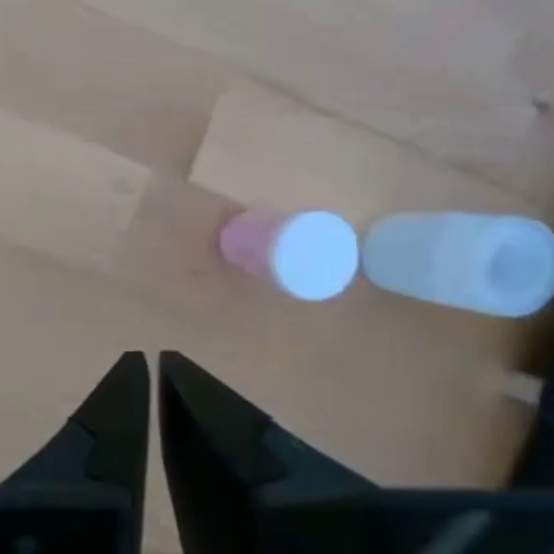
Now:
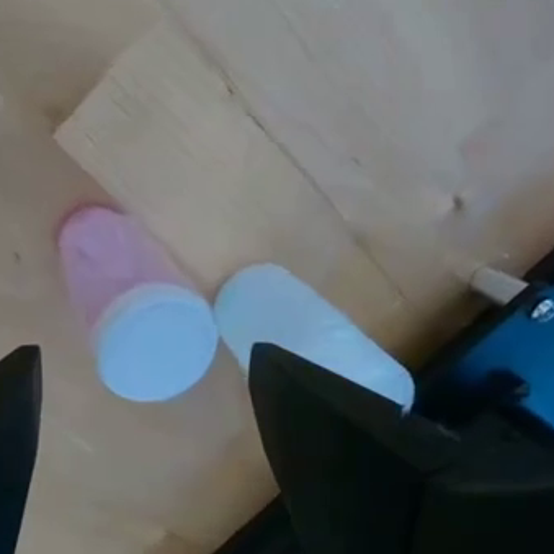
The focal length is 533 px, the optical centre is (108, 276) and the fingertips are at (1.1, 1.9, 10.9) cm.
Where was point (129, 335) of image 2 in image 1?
[292, 248]
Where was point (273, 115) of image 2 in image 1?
[339, 104]
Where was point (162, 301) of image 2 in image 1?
[304, 217]
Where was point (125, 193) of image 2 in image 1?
[252, 197]
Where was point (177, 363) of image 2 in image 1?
[335, 262]
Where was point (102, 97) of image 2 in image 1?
[210, 140]
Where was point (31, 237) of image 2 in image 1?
[199, 253]
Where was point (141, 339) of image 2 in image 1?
[301, 249]
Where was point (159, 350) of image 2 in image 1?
[318, 255]
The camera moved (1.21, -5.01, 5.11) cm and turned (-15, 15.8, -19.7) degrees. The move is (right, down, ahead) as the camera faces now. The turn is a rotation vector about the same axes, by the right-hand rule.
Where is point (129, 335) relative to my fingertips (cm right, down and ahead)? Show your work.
In image 1: (292, 248)
Lens distortion: small
With the camera's turn undone = (292, 248) rotated by (15, -15.8, 19.7) degrees = (166, 150)
Parallax in y = 150 - 335 = -185 px
Pixels from centre = 150 - 276 = -126 px
Depth = (focal length * move down - pixels from centre * move ahead) / parallax = (533 * (-5.01) - (-126) * 5.11) / (-185) = (-2670.33 - (-643.86)) / (-185) = -2026.47 / (-185) = 11.0 cm
Right of the camera = (x - centre x) * depth / focal length = (129 - 108) * 11.0 / 533 = 0.4 cm
Down from the camera = (y - centre y) * depth / focal length = (335 - 276) * 11.0 / 533 = 1.2 cm
Offset = (right, down, depth) - fingertips = (0.4, 1.2, 11.0) - (1.1, 1.9, 10.9) = (-0.7, -0.7, 0.1) cm
Would the fingertips close on that exact spot? yes
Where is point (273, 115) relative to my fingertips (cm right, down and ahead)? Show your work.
In image 1: (339, 104)
Lens distortion: small
With the camera's turn undone = (339, 104) rotated by (15, -15.8, 19.7) degrees = (263, 29)
Parallax in y = 29 - 115 = -86 px
Pixels from centre = 29 - 276 = -247 px
Depth = (focal length * move down - pixels from centre * move ahead) / parallax = (533 * (-5.01) - (-247) * 5.11) / (-86) = (-2670.33 - (-1262.17)) / (-86) = -1408.16 / (-86) = 16.4 cm
Right of the camera = (x - centre x) * depth / focal length = (273 - 108) * 16.4 / 533 = 5.1 cm
Down from the camera = (y - centre y) * depth / focal length = (115 - 276) * 16.4 / 533 = -5.0 cm
Offset = (right, down, depth) - fingertips = (5.1, -5.0, 16.4) - (1.1, 1.9, 10.9) = (4.0, -6.9, 5.5) cm
Would the fingertips close on that exact spot? no
